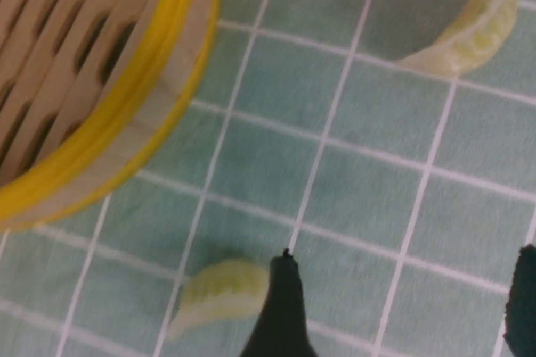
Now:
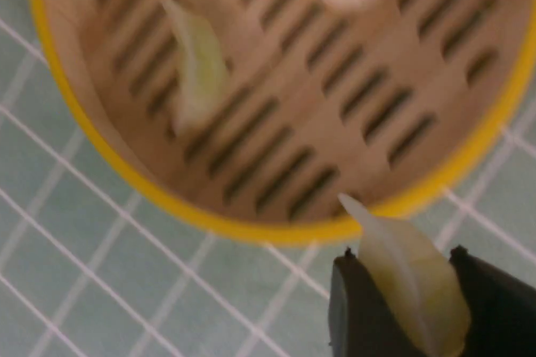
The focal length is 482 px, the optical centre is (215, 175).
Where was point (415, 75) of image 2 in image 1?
[107, 9]
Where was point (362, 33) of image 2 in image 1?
out of view
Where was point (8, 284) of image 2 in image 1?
out of view
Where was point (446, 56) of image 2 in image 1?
out of view
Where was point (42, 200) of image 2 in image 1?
out of view
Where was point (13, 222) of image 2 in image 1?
out of view
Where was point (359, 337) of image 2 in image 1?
on the gripper
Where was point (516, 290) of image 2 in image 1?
on the gripper
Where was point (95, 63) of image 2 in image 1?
out of view
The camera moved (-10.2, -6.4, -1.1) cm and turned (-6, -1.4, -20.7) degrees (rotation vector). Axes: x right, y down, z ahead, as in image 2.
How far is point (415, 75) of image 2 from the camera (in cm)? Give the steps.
Same point in image 1: (107, 9)
Lens distortion: small
Without the rotation = (107, 9) rotated by (6, 1.4, 20.7) degrees = (192, -75)
Shift in x = 192 − 415 = -223 px
Pixels from centre = 192 − 215 = -23 px
Depth = (focal length × move right − pixels from centre × move ahead) ÷ shift = (482 × (-10.2) − (-23) × (-1.1)) ÷ (-223) = (-4916.4 − 25.3) ÷ (-223) = -4941.7 ÷ (-223) = 22.2 cm
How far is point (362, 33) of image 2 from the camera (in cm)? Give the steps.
Same point in image 1: out of view, so can't triangulate
Estimated depth ≈ 22.8 cm
